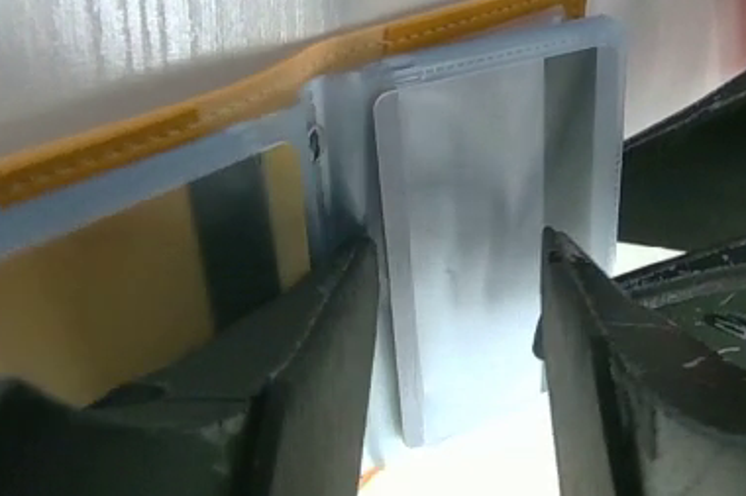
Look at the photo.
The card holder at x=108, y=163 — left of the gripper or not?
yes
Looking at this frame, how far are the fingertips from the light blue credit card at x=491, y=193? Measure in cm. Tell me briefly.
Around 1.8 centimetres, I'd say.
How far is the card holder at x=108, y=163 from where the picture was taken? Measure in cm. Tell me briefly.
Around 11.1 centimetres.
